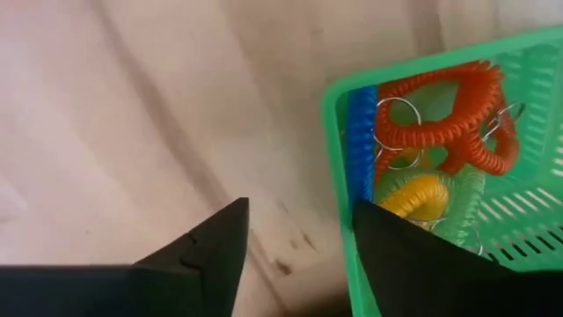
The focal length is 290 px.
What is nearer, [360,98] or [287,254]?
[360,98]

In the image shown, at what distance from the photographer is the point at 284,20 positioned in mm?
129

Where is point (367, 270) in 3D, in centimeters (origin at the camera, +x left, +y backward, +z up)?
(-2.9, -9.2, -3.6)

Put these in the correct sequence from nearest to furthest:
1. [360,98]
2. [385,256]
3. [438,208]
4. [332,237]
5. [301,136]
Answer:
[385,256] < [360,98] < [438,208] < [301,136] < [332,237]

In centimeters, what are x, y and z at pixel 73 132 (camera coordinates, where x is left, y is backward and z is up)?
(10.1, -14.0, 1.4)

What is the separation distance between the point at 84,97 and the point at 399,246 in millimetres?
147

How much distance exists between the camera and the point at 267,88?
0.14 m

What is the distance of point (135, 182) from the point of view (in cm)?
15.4

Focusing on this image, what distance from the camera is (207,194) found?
16.1cm

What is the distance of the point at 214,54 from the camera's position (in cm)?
13.2

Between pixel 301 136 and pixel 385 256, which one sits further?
pixel 301 136

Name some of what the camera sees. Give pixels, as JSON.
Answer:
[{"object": "green tray", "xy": [338, 151]}]

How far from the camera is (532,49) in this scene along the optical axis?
0.456 ft

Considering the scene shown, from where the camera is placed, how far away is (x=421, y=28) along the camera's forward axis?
0.447ft

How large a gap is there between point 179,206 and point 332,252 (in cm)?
10.0

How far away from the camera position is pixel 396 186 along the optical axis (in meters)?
0.12

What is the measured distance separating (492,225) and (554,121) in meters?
0.06

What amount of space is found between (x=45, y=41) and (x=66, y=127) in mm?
39
